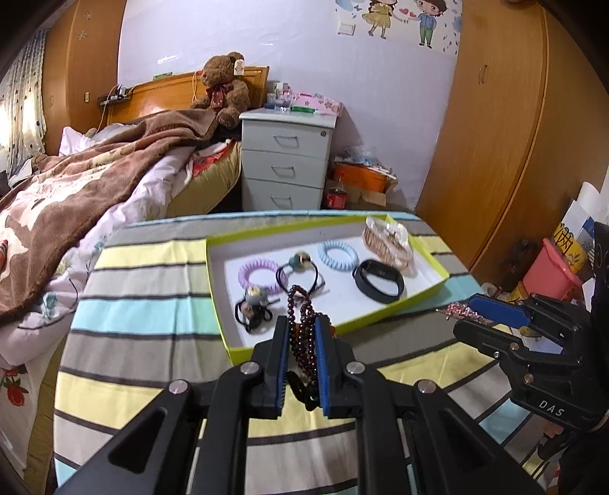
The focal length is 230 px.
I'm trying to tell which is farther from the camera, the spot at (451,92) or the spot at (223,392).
spot at (451,92)
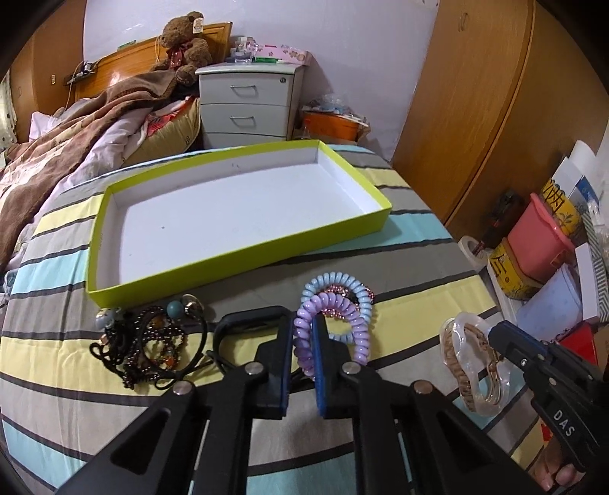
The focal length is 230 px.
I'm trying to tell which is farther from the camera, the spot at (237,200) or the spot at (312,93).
spot at (312,93)
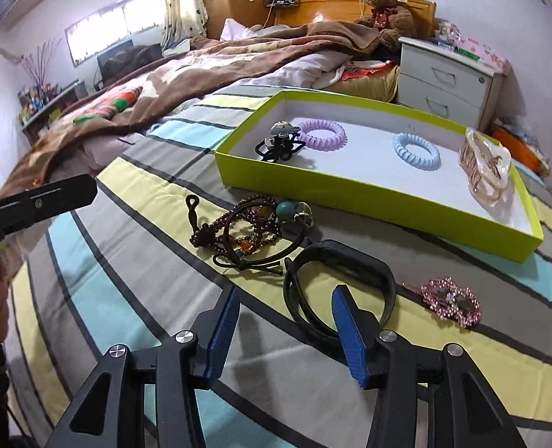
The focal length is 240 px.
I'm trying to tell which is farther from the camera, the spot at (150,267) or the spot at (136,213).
spot at (136,213)
